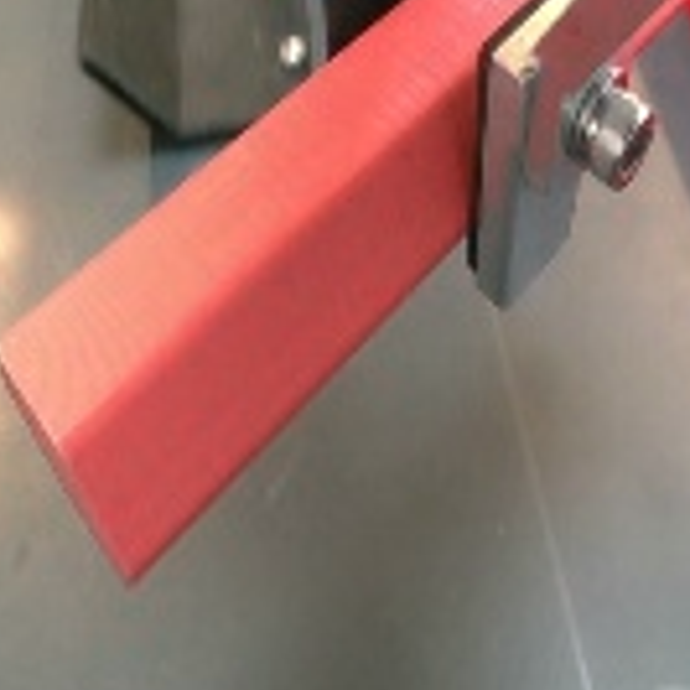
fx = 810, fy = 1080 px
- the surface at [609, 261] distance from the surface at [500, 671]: 11.8 centimeters
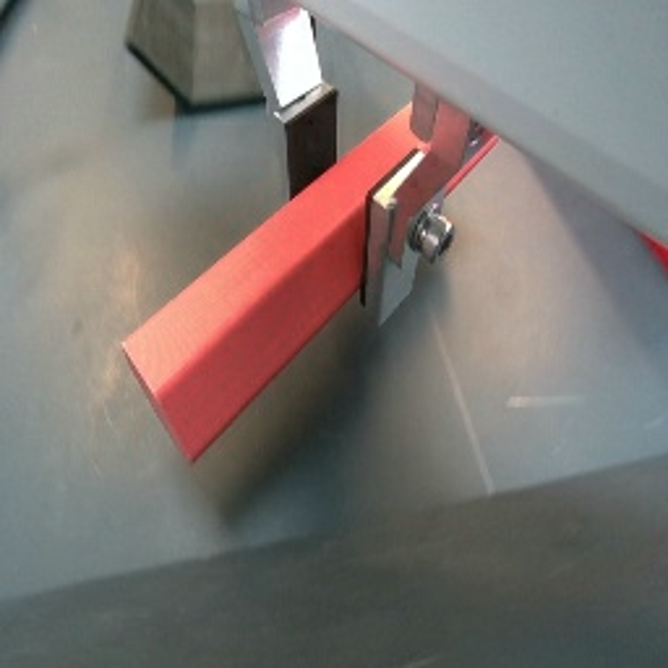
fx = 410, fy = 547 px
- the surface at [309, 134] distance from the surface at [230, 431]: 8.7 centimeters
